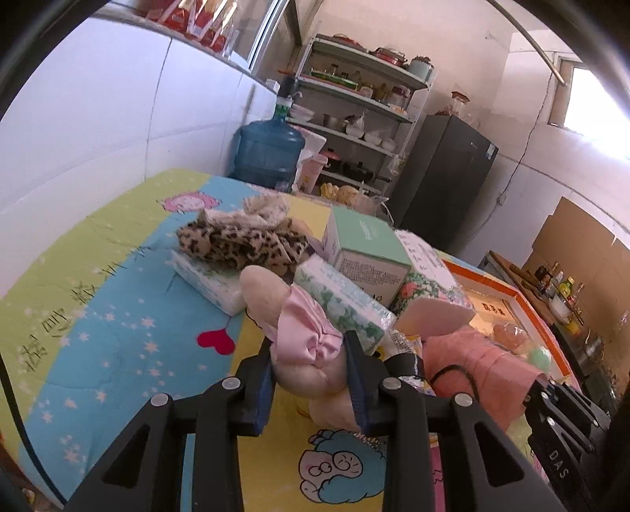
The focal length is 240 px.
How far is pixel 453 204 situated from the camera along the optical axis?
170.2 cm

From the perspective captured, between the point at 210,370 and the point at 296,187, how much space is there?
1.261 m

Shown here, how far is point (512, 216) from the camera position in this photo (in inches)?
55.27

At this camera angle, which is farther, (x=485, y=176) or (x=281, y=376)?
(x=485, y=176)

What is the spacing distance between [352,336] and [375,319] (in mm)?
37

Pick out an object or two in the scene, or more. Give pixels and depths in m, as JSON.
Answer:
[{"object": "tissue pack", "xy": [209, 280], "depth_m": 0.165}, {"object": "cartoon-print desk", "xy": [118, 335], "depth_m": 0.123}, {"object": "leopard-print cloth", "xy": [240, 242], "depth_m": 0.159}, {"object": "beige plush toy", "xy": [291, 315], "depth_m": 0.100}]

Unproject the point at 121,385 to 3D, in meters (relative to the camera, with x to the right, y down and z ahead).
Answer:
(-0.115, 0.066, 0.100)

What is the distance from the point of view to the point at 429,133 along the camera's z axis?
160.3 cm

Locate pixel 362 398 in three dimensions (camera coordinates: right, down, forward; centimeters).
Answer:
(1.6, 4.1, 7.2)

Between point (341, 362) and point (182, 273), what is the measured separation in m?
0.149

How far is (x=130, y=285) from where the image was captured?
0.158 meters

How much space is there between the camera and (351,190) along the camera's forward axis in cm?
118.1

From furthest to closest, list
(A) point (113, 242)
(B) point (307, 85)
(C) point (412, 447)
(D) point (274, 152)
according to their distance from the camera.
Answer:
(B) point (307, 85) > (D) point (274, 152) > (A) point (113, 242) > (C) point (412, 447)

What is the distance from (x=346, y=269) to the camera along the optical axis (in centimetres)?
18.5

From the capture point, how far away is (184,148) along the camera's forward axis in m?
0.431

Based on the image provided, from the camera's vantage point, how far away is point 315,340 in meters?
0.099

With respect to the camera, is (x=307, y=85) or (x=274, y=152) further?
(x=307, y=85)

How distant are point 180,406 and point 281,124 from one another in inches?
37.80
